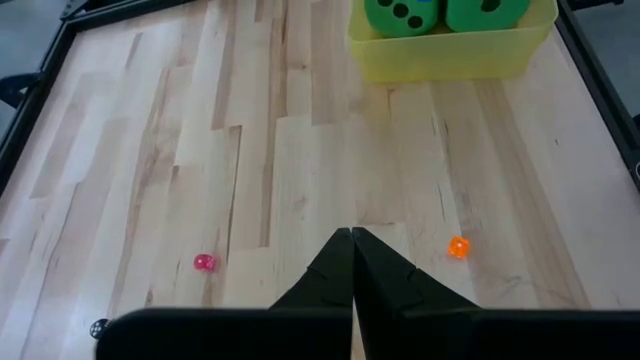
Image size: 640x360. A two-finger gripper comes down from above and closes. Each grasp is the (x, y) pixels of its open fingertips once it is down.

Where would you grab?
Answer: [[437, 238], [479, 260]]

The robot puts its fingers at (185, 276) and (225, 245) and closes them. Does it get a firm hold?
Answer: Yes

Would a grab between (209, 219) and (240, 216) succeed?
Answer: No

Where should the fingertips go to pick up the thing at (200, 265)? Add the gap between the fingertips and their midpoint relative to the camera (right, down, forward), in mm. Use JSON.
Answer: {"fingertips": [[190, 265], [222, 263]], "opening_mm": 36, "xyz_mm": [-116, 81, 322]}

